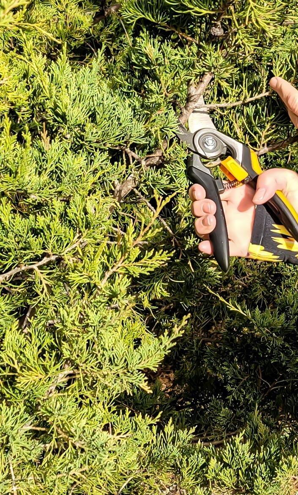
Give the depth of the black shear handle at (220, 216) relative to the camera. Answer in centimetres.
84.7 centimetres
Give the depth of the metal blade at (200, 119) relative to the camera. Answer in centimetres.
90.4 centimetres
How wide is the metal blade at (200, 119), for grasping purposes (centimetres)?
2.7 centimetres
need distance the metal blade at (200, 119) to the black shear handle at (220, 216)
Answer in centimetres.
13.4 centimetres
